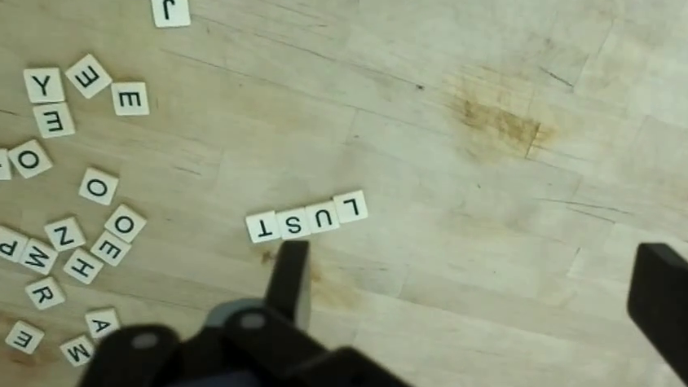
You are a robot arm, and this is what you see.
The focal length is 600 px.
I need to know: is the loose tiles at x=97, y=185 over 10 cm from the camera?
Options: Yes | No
Yes
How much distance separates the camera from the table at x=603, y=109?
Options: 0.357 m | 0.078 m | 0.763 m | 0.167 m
0.357 m
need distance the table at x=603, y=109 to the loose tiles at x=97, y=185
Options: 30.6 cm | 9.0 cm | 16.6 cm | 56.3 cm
30.6 cm
